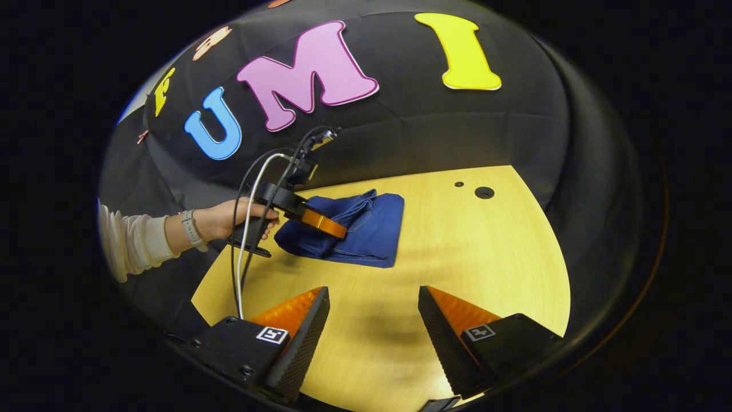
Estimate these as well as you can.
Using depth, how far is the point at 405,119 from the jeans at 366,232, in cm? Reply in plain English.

Roughly 35.4 cm in a straight line.

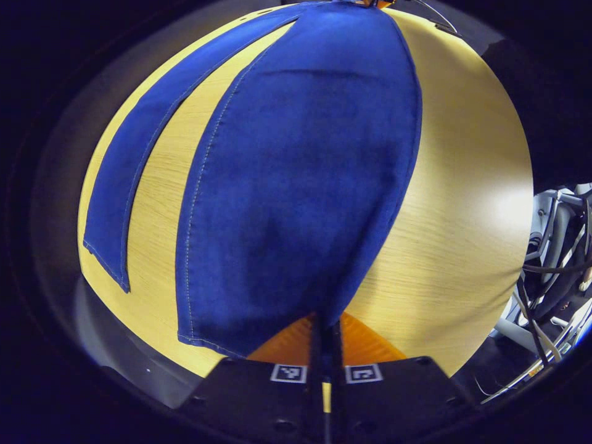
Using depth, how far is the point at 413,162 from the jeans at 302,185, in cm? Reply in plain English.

Roughly 8.0 cm in a straight line.

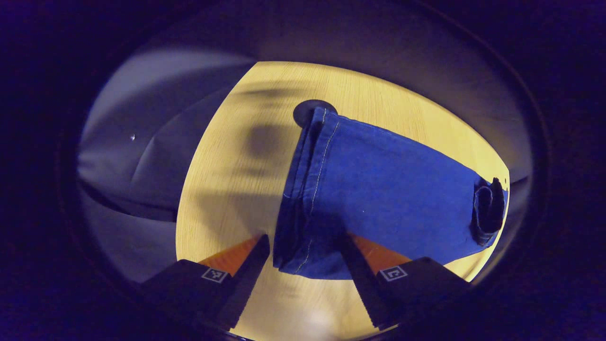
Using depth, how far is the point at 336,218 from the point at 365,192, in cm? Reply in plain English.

Roughly 4.5 cm in a straight line.

